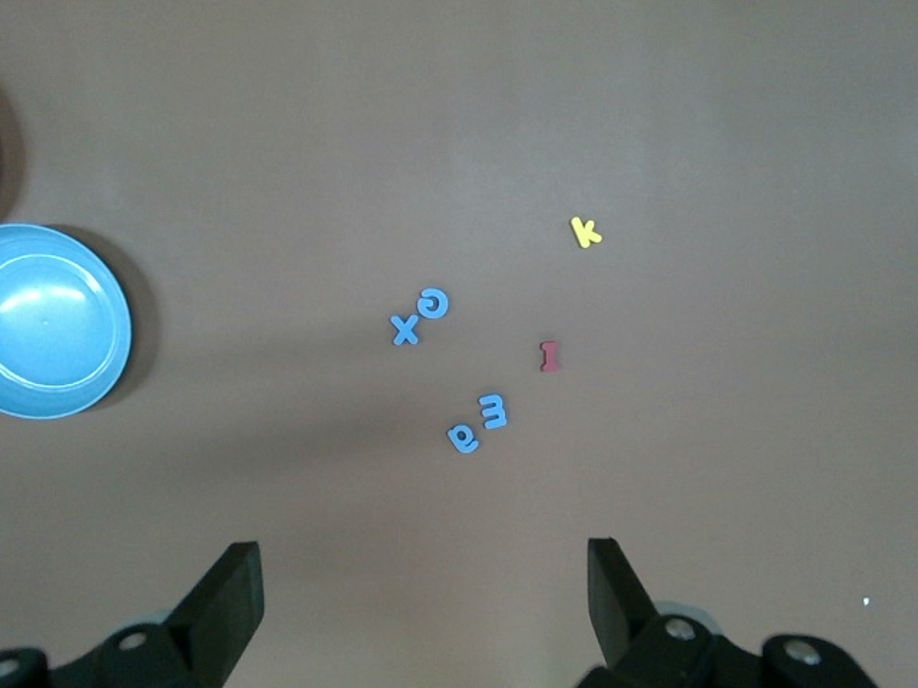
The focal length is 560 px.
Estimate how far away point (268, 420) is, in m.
0.606
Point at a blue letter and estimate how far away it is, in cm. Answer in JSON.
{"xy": [492, 404], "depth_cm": 60.7}
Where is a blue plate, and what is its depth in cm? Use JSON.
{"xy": [65, 316], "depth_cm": 57.8}
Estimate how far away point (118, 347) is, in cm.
57.5
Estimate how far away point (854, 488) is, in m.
0.636
